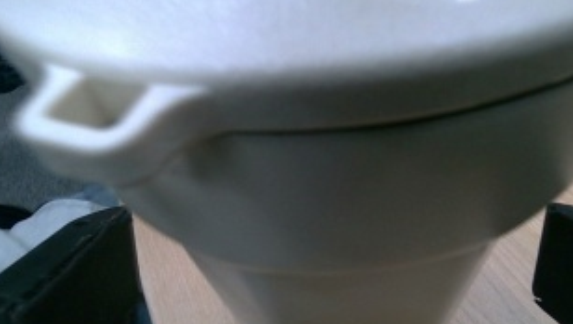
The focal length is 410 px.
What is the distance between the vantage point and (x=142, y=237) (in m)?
0.19

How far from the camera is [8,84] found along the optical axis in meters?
0.32

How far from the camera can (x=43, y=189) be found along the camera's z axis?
47.21 inches

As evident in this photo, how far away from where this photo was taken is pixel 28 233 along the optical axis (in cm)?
25.7

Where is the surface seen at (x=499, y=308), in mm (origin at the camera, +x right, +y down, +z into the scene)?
(82, 56, 150)

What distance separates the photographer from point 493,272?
16.0cm

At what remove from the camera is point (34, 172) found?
1255mm

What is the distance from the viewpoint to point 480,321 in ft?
0.48

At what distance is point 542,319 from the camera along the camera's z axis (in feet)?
0.47

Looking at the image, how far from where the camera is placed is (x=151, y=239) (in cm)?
19.3
